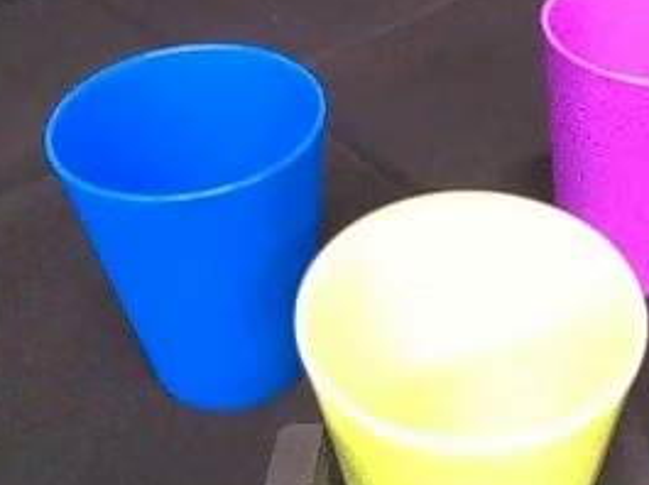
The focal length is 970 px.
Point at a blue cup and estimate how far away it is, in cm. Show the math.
Pixel: (184, 153)
Edges: (171, 395), (191, 47)
Size in the image = sqrt((191 - 171)^2 + (395 - 47)^2) = 349 px
Real size ≈ 9.2 cm
Distance = focal length * real size / size in the image = 970 * 9.2 / 349 = 25.6 cm
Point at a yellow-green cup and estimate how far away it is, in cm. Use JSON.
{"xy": [471, 327], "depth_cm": 20.2}
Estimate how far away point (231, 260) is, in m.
0.217
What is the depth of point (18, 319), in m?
0.283
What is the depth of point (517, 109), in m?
0.372
